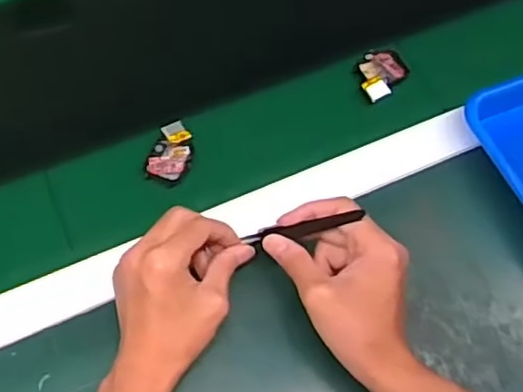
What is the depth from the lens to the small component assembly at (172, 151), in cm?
56.8
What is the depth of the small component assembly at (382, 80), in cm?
60.9
